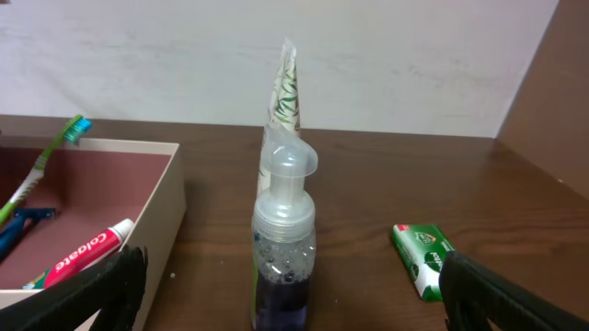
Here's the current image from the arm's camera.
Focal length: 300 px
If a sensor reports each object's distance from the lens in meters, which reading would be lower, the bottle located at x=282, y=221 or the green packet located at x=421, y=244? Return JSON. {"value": "the bottle"}
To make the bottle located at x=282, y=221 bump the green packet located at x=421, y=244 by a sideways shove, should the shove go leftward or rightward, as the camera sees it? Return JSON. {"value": "rightward"}
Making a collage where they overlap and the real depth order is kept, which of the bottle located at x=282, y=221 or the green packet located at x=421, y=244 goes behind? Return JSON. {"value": "the green packet"}
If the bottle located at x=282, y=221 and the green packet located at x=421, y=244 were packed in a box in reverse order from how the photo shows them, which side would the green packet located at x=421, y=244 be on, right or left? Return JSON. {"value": "left"}
